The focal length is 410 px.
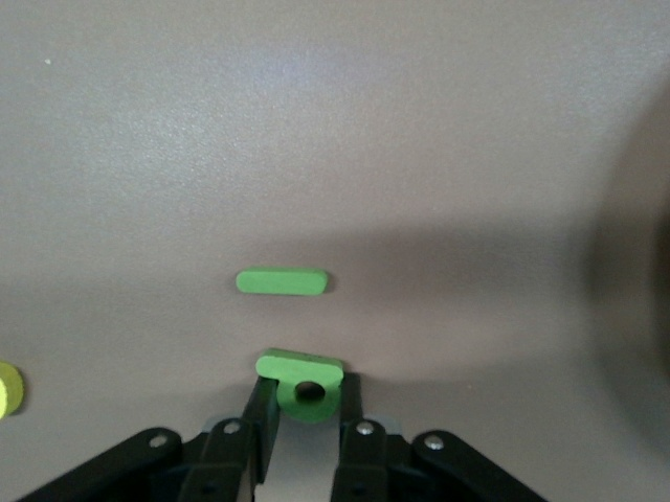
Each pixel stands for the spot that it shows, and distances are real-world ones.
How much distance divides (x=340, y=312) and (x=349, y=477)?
0.068 m

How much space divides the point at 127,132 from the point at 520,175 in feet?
0.470

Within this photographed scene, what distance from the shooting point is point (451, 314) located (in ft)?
0.495

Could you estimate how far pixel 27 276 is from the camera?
0.158m

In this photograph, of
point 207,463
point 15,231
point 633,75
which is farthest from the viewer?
point 15,231

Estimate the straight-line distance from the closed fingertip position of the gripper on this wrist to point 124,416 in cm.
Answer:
7.7

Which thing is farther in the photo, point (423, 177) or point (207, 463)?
point (423, 177)

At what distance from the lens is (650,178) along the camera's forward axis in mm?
139

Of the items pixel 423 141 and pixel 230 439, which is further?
pixel 423 141

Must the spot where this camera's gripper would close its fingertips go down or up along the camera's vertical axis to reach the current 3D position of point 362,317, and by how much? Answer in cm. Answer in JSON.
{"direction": "up", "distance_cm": 3.5}

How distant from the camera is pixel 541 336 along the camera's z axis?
150 millimetres

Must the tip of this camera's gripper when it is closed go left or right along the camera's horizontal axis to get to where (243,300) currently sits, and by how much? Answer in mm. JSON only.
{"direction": "left", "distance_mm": 25}

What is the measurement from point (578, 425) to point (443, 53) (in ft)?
0.481

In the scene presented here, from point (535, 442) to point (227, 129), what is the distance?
0.167m

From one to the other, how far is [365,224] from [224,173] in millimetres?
55

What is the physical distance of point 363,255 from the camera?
0.491ft

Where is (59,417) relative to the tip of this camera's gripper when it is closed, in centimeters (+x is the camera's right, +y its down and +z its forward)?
(-10.5, 0.9, 0.3)

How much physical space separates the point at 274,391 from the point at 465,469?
0.247 ft

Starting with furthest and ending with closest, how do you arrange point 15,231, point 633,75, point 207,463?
point 15,231, point 633,75, point 207,463

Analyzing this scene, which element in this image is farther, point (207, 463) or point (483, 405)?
point (483, 405)

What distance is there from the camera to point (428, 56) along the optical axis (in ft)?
0.455

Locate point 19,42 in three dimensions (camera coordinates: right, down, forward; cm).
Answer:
(-11.5, -7.6, 14.6)

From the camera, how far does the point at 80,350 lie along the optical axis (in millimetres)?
162

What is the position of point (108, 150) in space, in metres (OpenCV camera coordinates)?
(-0.085, -0.038, 0.149)

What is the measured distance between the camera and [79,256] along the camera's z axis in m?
0.156

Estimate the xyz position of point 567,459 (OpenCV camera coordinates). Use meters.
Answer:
(0.090, 0.081, 0.156)

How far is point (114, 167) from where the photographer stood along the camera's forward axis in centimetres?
15.0
